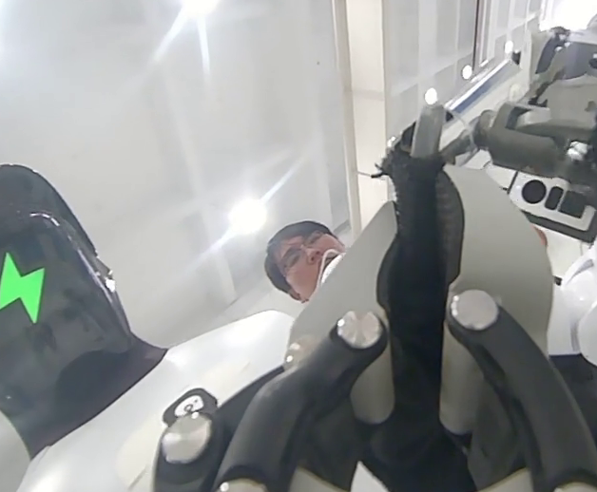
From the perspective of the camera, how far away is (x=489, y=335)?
7.7 cm

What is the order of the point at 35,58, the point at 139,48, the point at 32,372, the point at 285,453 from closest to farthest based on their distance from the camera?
the point at 285,453, the point at 32,372, the point at 35,58, the point at 139,48

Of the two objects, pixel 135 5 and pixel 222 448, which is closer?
pixel 222 448

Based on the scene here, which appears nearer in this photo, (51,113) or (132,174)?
(51,113)

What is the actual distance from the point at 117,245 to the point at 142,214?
1.108 feet

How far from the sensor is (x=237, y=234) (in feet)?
17.069

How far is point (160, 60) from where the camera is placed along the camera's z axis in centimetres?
424.3

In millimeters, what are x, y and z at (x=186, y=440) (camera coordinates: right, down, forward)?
(-17, 31, 80)

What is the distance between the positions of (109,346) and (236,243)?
4.742 meters

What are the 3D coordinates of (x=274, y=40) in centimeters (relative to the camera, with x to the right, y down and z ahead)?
(-26.2, -215.2, 483.0)

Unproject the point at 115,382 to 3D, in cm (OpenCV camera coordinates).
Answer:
(-16.0, 12.2, 46.4)

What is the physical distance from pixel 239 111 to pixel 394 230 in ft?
16.201

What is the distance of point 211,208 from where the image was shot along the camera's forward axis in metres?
4.929

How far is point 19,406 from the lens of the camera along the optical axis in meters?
0.455

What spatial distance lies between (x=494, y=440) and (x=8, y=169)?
19.81 inches

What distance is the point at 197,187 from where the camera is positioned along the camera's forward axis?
4.788 m

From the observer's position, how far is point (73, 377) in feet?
1.542

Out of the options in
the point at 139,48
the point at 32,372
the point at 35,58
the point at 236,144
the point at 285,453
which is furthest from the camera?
the point at 236,144

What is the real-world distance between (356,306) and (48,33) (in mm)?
4392

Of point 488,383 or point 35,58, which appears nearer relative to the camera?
point 488,383

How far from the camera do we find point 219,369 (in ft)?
1.221

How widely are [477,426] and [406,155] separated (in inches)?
2.61

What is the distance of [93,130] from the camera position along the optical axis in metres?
4.117
